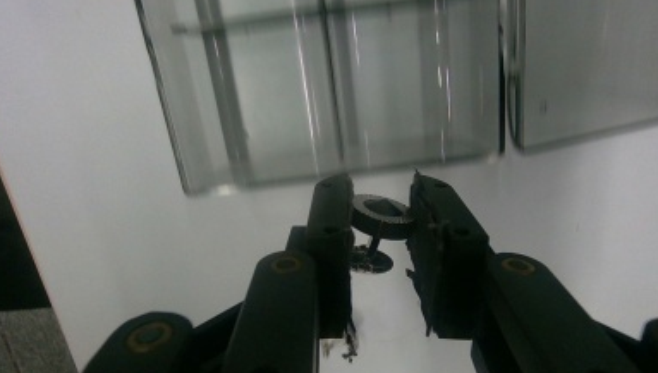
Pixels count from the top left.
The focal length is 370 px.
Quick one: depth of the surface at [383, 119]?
About 17.9 cm
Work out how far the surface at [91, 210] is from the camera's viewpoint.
About 19.6 cm
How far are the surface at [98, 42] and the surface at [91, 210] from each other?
About 8.3 cm
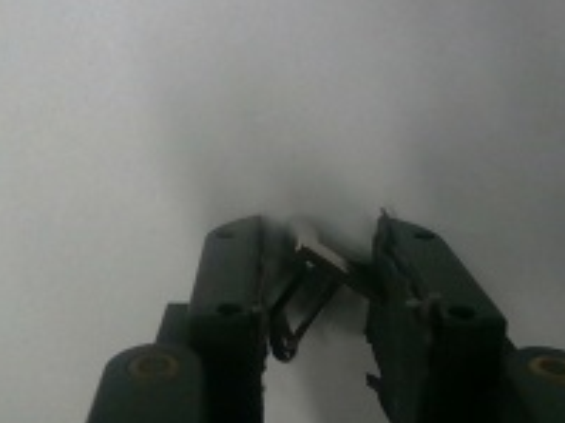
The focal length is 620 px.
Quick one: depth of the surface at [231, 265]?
About 8.0 cm
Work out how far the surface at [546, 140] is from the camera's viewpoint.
About 10.3 cm
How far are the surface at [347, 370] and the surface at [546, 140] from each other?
About 5.2 cm
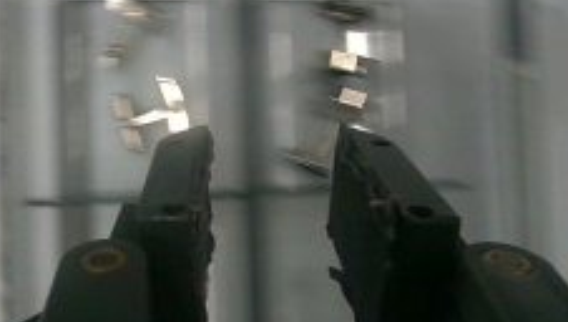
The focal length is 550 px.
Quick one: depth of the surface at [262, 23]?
About 17.1 cm
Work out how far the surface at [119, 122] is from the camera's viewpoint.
About 16.0 cm
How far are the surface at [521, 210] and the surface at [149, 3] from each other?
About 13.9 cm
